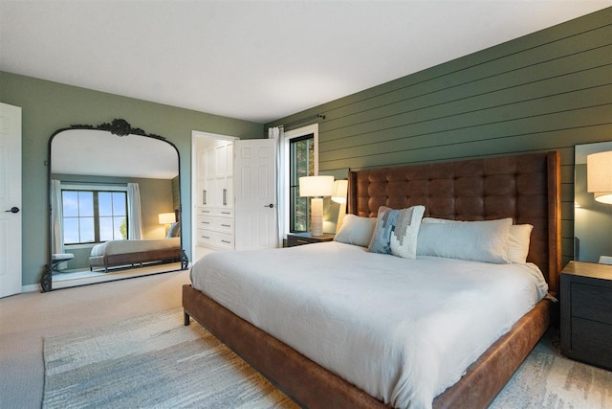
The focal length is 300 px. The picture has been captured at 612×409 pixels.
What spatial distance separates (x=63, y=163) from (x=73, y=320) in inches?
83.6

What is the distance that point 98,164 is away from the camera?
161 inches

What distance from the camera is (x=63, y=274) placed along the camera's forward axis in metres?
3.76

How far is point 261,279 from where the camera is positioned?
1.84m

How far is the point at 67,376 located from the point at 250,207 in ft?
11.6

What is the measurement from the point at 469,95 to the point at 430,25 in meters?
0.85

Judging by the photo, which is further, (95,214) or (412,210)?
(95,214)

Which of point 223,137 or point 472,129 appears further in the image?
point 223,137

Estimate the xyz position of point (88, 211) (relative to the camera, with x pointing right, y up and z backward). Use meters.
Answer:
(-2.89, -0.09, -4.02)

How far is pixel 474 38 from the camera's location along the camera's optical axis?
8.87 feet

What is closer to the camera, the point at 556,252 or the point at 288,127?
the point at 556,252

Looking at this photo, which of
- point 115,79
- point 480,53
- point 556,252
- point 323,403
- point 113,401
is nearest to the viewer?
point 323,403

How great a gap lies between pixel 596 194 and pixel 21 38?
4.89 meters

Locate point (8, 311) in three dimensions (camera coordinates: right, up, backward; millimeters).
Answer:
(-2876, -1034, -2928)

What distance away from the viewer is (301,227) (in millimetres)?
5250

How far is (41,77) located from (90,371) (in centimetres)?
348

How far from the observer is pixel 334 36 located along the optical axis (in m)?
2.67

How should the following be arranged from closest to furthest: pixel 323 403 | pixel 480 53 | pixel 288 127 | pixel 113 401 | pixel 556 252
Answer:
pixel 323 403 → pixel 113 401 → pixel 556 252 → pixel 480 53 → pixel 288 127

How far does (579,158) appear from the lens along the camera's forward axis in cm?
238

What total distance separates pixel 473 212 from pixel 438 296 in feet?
5.43

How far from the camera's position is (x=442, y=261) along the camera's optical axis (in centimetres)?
228

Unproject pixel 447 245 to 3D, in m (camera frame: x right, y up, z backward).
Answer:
(1.15, -0.33, -2.47)

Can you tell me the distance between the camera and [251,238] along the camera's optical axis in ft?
17.0
